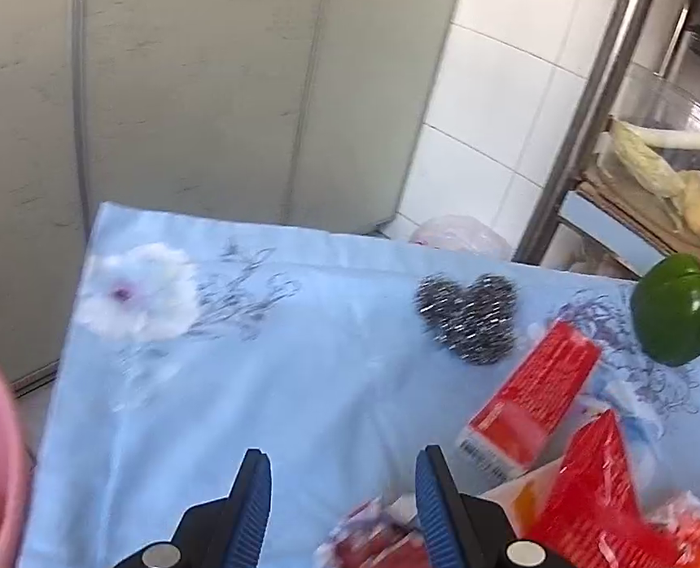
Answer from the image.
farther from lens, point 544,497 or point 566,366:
point 566,366
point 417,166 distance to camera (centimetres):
117.3
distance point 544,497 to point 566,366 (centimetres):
10.0
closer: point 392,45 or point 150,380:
point 150,380
